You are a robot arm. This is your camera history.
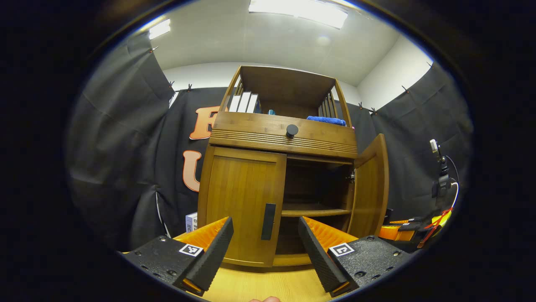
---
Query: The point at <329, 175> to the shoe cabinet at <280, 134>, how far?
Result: about 40.7 cm
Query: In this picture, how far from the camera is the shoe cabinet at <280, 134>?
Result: about 46.5 cm
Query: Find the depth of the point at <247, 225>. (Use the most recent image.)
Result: about 38.2 cm
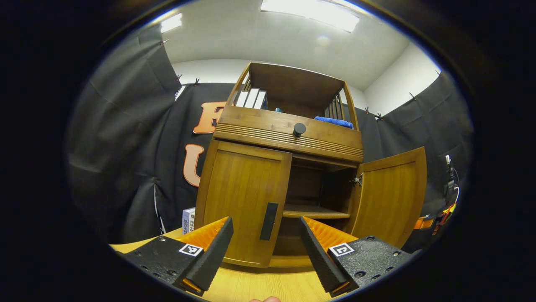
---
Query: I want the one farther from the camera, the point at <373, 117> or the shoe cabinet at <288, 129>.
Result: the point at <373, 117>
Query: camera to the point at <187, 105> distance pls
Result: about 94.8 cm
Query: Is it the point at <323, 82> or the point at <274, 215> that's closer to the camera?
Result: the point at <274, 215>
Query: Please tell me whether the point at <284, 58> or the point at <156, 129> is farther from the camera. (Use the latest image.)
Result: the point at <284, 58>
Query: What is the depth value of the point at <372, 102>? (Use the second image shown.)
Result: about 147.7 cm
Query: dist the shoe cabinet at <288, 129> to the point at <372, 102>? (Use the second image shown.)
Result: about 204.6 cm
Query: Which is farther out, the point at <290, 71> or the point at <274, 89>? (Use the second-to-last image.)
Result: the point at <274, 89>
